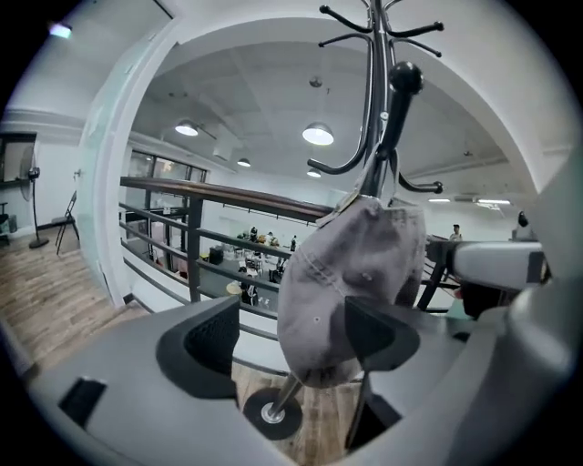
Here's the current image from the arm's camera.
**Which of the surface at (303,113) and the surface at (324,206) is at the front, depth-wise?**
surface at (324,206)

**Which of the surface at (286,141) and the surface at (217,116) is at the front, depth-wise?**
surface at (217,116)

**Which of the surface at (178,190) and the surface at (363,181) is at the front, depth-wise?**
surface at (363,181)

**the depth at the surface at (276,249)? Report lengths in cm. Roughly is fine. Just the number.**
61

**Kindly provide the distance between the surface at (303,113) and the surface at (286,141). Report lengths in cm. Roughly is fine. Just the number.**
137

